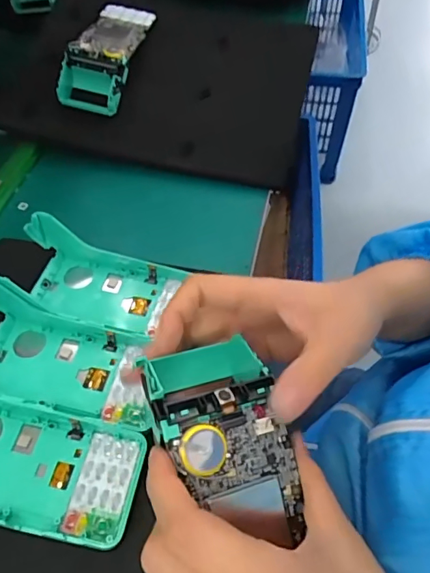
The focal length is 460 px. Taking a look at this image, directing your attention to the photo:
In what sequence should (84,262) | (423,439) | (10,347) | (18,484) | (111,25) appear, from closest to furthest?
(423,439) → (18,484) → (10,347) → (84,262) → (111,25)

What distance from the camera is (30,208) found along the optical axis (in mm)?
500

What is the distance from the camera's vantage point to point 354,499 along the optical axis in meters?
0.30

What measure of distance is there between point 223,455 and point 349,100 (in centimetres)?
141.9

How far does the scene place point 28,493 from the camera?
0.987ft

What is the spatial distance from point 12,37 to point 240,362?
53.6 cm

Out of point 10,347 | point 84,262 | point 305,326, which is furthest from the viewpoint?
point 84,262

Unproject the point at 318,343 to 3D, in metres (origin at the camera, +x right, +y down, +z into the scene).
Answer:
(0.058, 0.033, 0.263)

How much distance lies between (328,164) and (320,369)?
1473 mm

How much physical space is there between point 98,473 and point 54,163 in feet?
1.18

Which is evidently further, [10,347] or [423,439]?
[10,347]

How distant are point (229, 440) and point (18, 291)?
0.21 meters

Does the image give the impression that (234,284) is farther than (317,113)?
No

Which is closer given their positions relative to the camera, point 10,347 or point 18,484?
point 18,484

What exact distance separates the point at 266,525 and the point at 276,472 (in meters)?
0.03

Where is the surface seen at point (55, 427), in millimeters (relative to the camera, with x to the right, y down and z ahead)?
(-117, 103, 327)

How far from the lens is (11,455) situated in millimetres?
317

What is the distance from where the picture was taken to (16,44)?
1.845 feet

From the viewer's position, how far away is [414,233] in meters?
0.36

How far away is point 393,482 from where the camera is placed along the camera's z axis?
9.16 inches

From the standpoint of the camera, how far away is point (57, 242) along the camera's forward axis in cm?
41.0

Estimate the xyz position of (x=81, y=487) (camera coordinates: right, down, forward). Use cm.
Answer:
(-9.0, 13.5, 30.2)

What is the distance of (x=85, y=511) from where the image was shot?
293 millimetres
